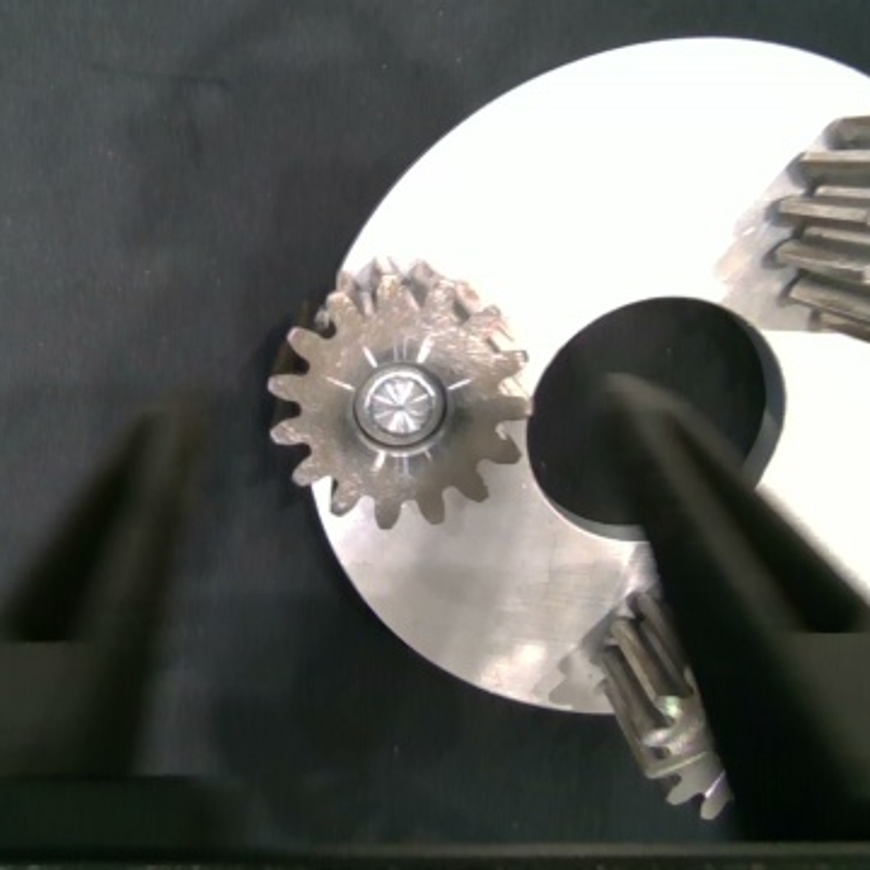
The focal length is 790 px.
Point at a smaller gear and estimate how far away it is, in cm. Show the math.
Pixel: (404, 395)
Edges: (329, 478), (486, 306)
Apparent size = √((486 - 329)² + (478 - 306)²) = 233 px
Real size ≈ 3.9 cm
Distance = focal length × real size / apparent size = 790 × 3.9 / 233 = 13.2 cm
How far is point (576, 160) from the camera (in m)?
0.137
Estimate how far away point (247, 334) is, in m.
0.155
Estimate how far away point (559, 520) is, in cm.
16.3
